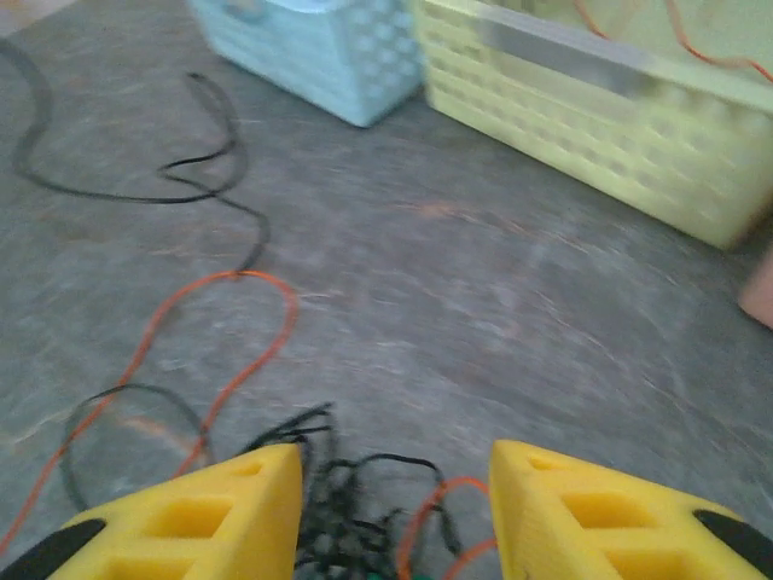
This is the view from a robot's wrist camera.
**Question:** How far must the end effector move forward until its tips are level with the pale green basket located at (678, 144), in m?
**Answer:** About 0.130 m

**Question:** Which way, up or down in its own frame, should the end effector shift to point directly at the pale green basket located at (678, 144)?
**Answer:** Up

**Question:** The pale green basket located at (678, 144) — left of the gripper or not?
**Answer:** No

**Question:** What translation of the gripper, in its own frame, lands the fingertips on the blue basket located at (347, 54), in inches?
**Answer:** Left: 1.0 in; up: 2.9 in; forward: 8.9 in

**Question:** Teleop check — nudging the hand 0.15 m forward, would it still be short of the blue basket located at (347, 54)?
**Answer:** Yes

